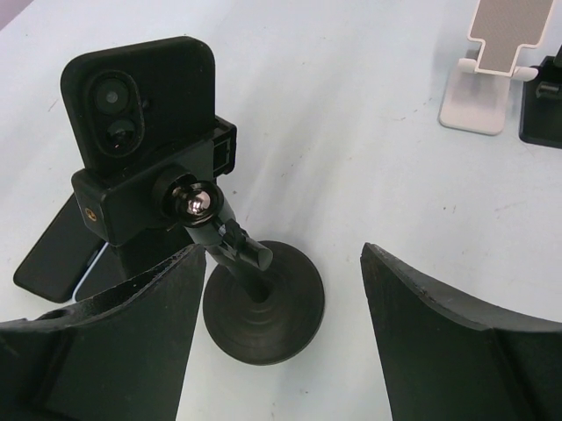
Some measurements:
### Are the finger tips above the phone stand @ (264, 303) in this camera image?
Yes.

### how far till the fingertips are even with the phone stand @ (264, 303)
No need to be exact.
0.05 m.

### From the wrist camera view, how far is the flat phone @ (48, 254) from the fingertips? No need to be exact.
0.34 m.

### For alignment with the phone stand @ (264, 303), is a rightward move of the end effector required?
No.

